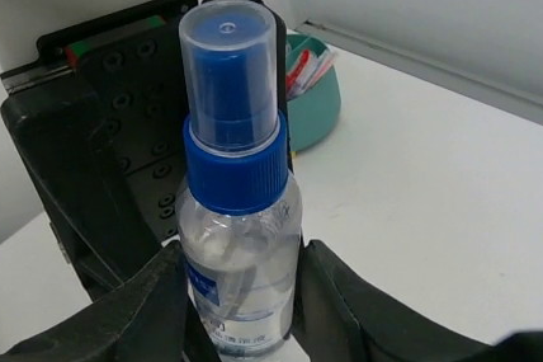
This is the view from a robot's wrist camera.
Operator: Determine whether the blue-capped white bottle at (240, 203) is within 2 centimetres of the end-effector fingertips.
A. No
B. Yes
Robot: A
